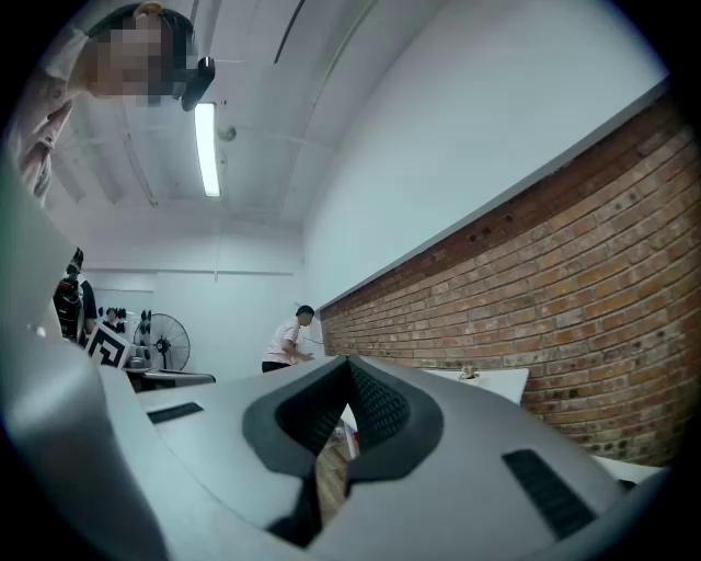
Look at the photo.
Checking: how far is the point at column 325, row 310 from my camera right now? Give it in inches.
93
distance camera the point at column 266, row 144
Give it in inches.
59
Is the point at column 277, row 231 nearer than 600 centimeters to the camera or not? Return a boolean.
true
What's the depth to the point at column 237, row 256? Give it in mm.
2391
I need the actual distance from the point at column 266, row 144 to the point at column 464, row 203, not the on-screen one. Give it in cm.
215
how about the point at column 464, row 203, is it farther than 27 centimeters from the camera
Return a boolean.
true
